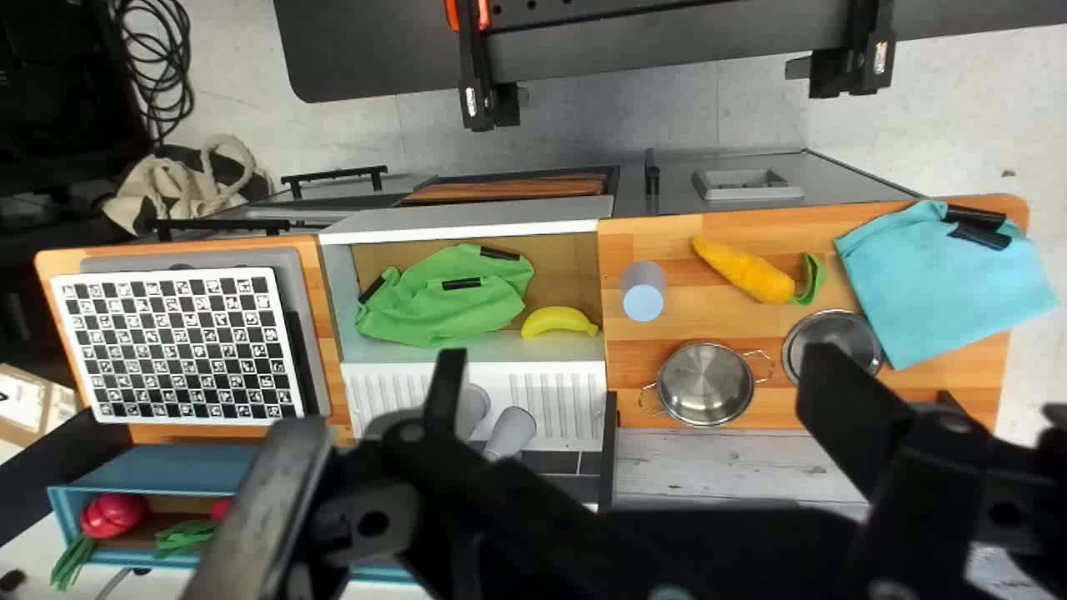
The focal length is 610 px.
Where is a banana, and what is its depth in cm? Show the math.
Pixel: (558, 322)
Edges: (523, 323), (590, 320)
Span in the image = sqrt((590 - 523)^2 + (323 - 320)^2) = 67 px
Physical span: about 8.7 cm
Depth = focal length * physical span / span in the image = 610 * 8.7 / 67 = 79.2 cm
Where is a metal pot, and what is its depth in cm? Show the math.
Pixel: (705, 385)
Edges: (699, 427), (712, 343)
Span in the image = sqrt((712 - 699)^2 + (427 - 343)^2) = 85 px
Physical span: about 9.5 cm
Depth = focal length * physical span / span in the image = 610 * 9.5 / 85 = 68.2 cm
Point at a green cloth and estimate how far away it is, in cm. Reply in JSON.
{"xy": [446, 300], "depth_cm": 78.3}
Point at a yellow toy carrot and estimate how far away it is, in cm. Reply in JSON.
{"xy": [744, 271], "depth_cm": 59.5}
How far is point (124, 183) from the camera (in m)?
1.30
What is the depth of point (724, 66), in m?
1.09
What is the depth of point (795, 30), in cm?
43.5
